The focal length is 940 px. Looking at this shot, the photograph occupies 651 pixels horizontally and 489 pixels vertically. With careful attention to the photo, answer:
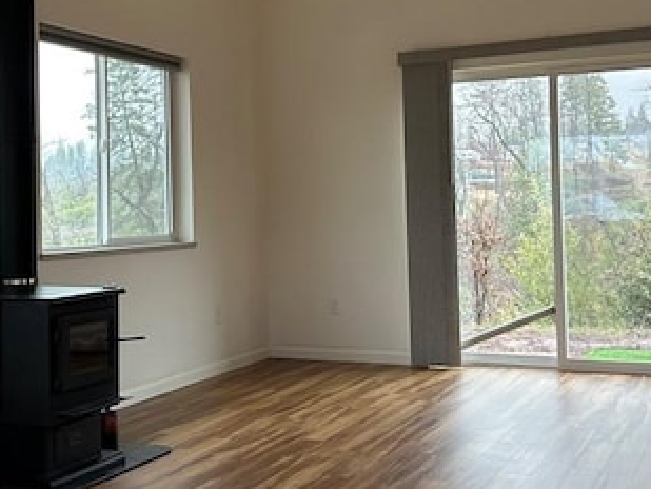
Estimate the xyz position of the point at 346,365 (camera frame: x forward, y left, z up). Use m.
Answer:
(6.47, -0.14, -0.81)

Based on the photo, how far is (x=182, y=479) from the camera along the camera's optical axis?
3.84 m

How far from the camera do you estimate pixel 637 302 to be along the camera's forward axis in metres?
5.92

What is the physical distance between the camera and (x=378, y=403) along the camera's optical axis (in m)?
5.22

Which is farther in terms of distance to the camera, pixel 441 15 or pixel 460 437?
pixel 441 15

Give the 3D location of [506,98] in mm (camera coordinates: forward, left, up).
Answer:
(6187, -1184, 964)

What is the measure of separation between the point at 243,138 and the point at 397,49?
123cm

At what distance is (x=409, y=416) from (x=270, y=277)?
86.8 inches

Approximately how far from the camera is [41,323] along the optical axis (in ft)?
11.8

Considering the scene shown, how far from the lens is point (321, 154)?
663 centimetres

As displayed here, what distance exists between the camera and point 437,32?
6.25 metres

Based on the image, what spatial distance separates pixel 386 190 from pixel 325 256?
0.65 m

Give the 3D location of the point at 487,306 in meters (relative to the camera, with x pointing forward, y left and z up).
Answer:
(6.32, -1.06, -0.40)

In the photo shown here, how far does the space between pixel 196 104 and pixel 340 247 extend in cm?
145

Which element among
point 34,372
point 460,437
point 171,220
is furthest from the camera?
point 171,220

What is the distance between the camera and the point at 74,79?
4970 mm

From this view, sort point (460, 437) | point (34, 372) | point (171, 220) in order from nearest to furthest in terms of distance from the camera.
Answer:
1. point (34, 372)
2. point (460, 437)
3. point (171, 220)

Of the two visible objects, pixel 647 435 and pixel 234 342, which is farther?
pixel 234 342

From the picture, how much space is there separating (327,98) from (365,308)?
1494 millimetres

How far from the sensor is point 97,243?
5.18 metres

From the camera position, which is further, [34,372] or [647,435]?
[647,435]

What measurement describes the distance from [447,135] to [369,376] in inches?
64.4

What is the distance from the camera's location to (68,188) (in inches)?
194
